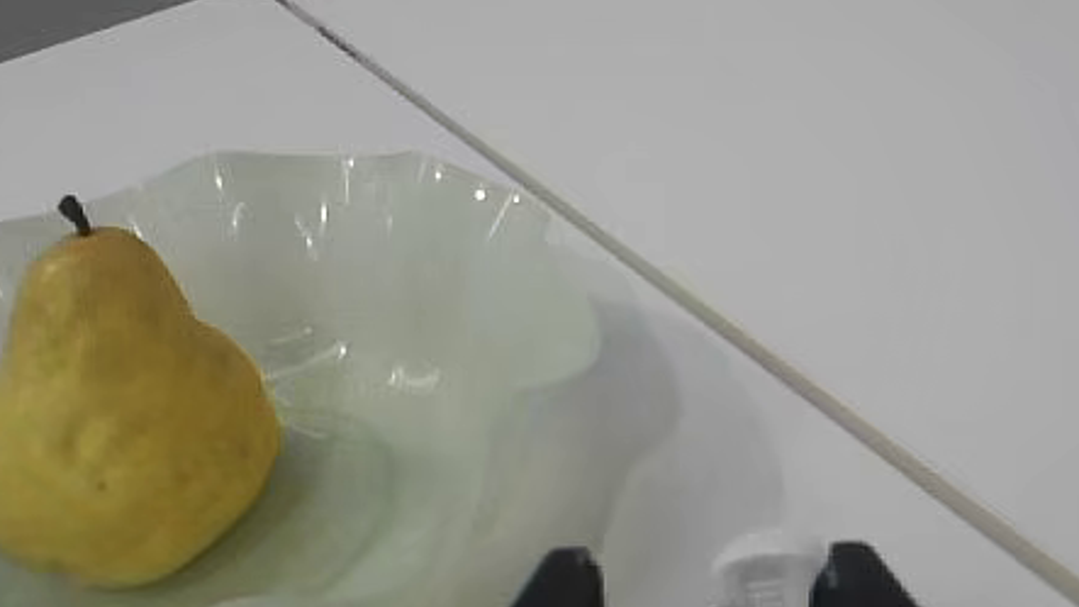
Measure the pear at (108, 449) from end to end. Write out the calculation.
True size ≈ 7.3 cm
Edges: (47, 568), (187, 298)
Apparent size = sqrt((187 - 47)^2 + (568 - 298)^2) = 304 px
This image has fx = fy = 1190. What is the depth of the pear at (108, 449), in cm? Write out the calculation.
Distance from the camera = focal length * true size / apparent size = 1190 * 7.3 / 304 = 28.6 cm
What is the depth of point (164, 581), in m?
0.316
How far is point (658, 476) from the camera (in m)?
0.335
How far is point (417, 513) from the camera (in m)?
0.328
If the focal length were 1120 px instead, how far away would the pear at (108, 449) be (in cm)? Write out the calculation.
Distance from the camera = focal length * true size / apparent size = 1120 * 7.3 / 304 = 26.9 cm
